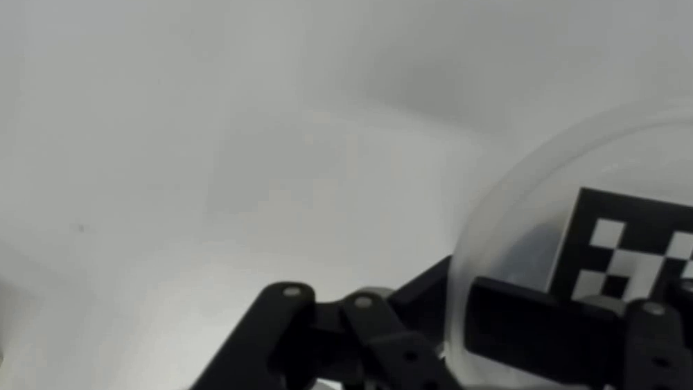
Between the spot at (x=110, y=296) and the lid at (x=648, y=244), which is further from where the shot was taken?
the spot at (x=110, y=296)
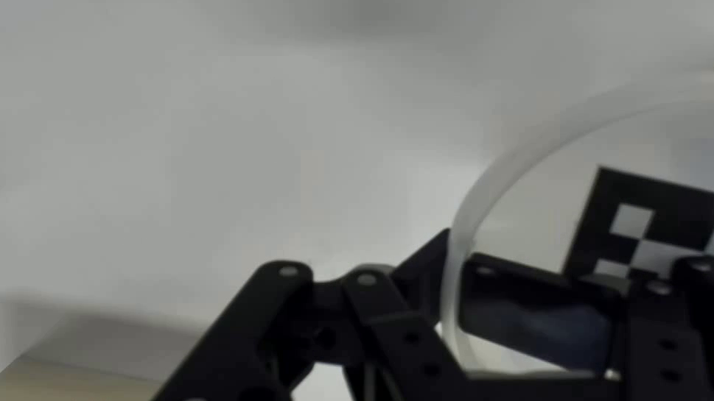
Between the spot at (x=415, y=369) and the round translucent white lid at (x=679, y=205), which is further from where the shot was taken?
the round translucent white lid at (x=679, y=205)
